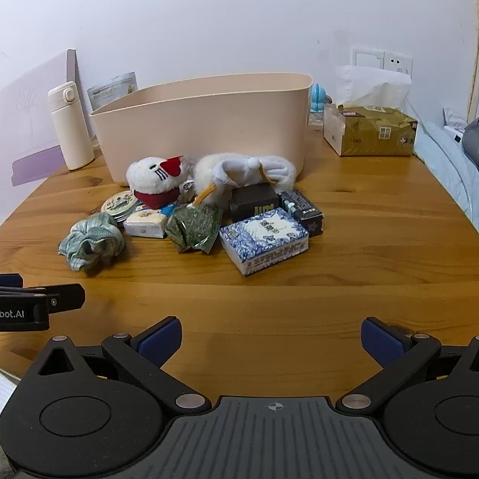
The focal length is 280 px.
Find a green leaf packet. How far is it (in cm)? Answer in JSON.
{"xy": [195, 227], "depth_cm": 23.5}
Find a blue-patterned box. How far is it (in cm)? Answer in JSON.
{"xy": [267, 238], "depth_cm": 22.9}
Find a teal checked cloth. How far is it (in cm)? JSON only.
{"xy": [89, 244], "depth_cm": 21.1}
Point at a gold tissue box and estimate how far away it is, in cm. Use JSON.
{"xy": [368, 130], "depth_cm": 37.4}
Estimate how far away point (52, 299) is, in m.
0.143
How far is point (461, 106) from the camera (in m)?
0.630
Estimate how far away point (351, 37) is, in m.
0.540
